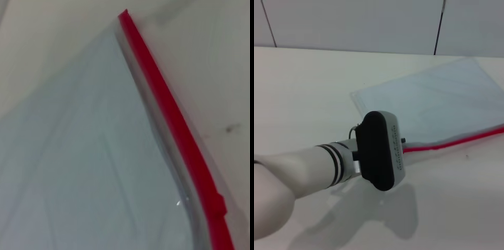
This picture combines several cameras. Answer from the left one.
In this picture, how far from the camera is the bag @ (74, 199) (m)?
0.272 metres
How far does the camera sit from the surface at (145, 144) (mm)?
262 millimetres
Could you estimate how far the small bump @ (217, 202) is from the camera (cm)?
20.9 centimetres
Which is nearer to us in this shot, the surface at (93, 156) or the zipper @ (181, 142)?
the zipper @ (181, 142)
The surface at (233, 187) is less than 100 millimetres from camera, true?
no
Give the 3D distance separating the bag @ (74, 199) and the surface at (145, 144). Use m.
0.058 metres
